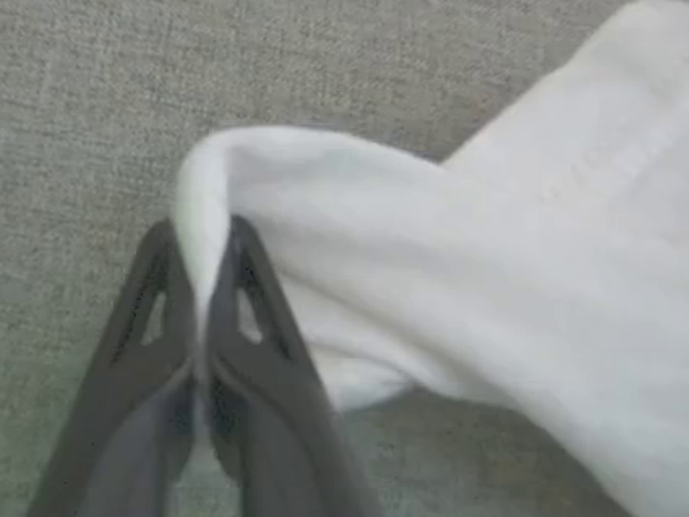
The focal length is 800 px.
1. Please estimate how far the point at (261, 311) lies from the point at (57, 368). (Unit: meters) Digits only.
0.046
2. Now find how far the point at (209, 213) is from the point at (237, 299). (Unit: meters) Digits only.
0.010
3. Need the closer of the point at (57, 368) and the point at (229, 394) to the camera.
point at (229, 394)
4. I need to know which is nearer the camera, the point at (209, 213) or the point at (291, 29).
point at (209, 213)
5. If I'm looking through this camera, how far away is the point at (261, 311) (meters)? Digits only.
0.088
